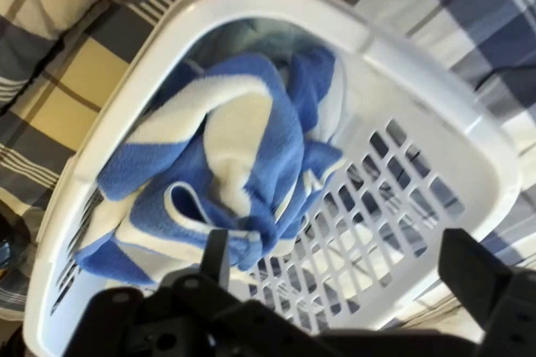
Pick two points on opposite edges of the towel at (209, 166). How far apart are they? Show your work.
Physical size ≈ 25.2 cm
Endpoints: (101, 171), (343, 161)
Size in pixels = √((343 - 101)² + (171 - 161)²) = 242 px
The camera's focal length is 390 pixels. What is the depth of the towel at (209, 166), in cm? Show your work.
Depth = focal length × physical size / size in pixels = 390 × 25.2 / 242 = 40.6 cm
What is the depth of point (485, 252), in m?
0.135
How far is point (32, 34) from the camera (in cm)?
39.7
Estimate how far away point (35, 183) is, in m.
0.622
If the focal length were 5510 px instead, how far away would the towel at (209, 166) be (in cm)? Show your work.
Depth = focal length × physical size / size in pixels = 5510 × 25.2 / 242 = 573.8 cm
